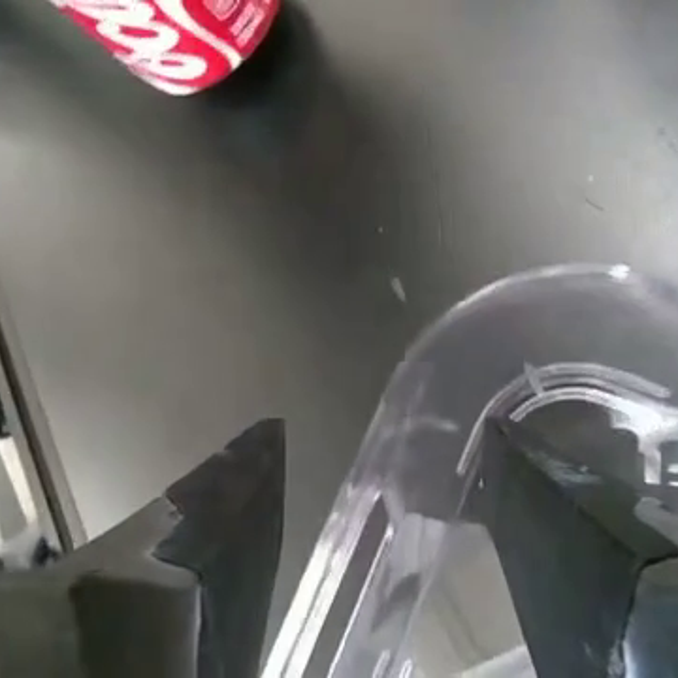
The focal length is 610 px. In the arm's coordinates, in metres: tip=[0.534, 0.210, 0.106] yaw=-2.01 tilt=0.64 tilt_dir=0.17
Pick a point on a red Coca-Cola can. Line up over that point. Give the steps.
Red Coca-Cola can: pixel (183, 40)
Spot straight below the gripper: (472, 441)
Error right in the image ≈ -0.079 m
Error up in the image ≈ 0.129 m
Image right, in the arm's axes = (cos(yaw), sin(yaw)) = (cos(-2.01), sin(-2.01)) = (-0.425, -0.905)
Image up, in the arm's axes = (-sin(yaw), cos(yaw)) = (0.905, -0.425)
Move = error right × image right + error up × image up = -0.079 × (-0.425, -0.905) + 0.129 × (0.905, -0.425) = (0.150, 0.017) m
Target = tip + move = (0.534, 0.210) + (0.150, 0.017) = (0.684, 0.227) m
Distance to move = √(0.150² + 0.017²) = 0.151 m
Lined up before moving (within 0.02 m)? 0.151 ≥ 0.02, so no
